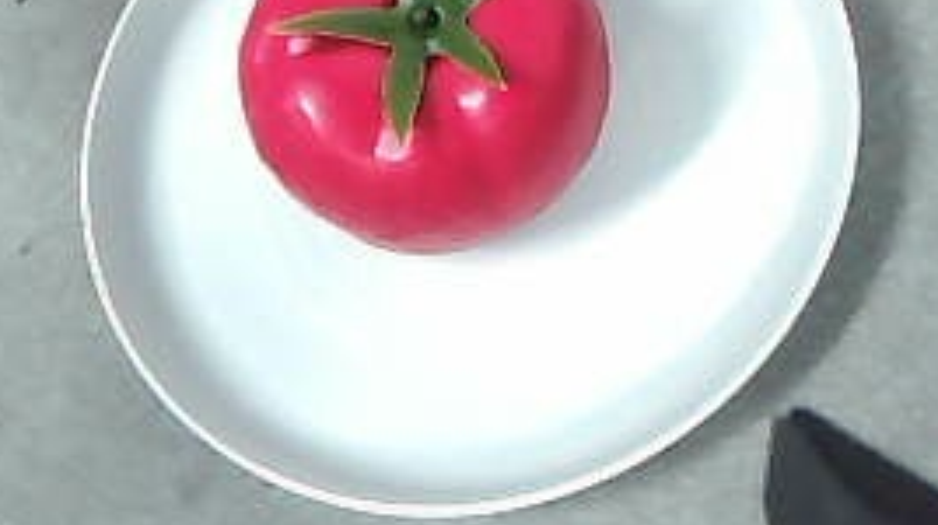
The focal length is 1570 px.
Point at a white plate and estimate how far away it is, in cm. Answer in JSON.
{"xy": [502, 372], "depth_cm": 35.6}
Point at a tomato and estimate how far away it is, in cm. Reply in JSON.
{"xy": [421, 54], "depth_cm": 32.4}
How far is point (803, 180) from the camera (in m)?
0.345
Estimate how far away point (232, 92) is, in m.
0.408
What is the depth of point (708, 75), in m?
0.365
